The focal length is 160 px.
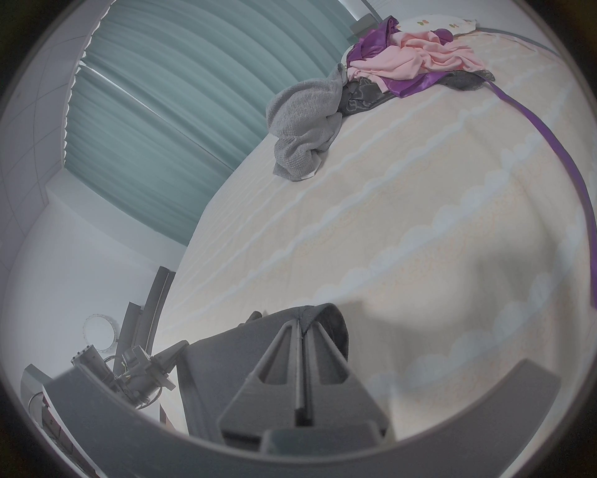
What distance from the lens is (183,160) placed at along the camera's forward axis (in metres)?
1.298

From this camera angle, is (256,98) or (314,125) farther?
(256,98)

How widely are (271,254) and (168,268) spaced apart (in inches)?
99.92

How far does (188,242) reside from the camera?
2.210 metres

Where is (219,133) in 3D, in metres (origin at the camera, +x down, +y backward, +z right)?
(-0.936, -1.187, -0.704)

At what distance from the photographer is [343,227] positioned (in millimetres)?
151

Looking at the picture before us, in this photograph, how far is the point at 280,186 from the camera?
30.6cm

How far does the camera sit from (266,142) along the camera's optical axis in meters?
0.824

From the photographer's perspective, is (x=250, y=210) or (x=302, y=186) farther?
(x=250, y=210)

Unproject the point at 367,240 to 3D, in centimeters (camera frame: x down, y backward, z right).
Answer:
(0.1, -12.7, 5.7)

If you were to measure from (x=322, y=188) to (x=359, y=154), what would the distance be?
0.220ft

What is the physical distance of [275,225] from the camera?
0.245 meters

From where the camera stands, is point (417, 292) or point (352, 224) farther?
point (352, 224)

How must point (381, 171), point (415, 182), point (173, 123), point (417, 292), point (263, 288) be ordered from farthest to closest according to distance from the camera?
point (173, 123) → point (263, 288) → point (381, 171) → point (415, 182) → point (417, 292)

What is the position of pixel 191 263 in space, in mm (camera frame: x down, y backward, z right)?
(102, -609, -457)

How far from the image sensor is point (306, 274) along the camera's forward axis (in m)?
0.155

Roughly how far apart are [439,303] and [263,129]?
1.565m

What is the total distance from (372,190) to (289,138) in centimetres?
15.5

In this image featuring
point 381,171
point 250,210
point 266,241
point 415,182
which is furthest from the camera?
point 250,210

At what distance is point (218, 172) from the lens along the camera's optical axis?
1.469 m

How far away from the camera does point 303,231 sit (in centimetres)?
19.2

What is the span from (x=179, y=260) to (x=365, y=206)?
271.9 centimetres

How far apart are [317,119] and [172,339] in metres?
0.708
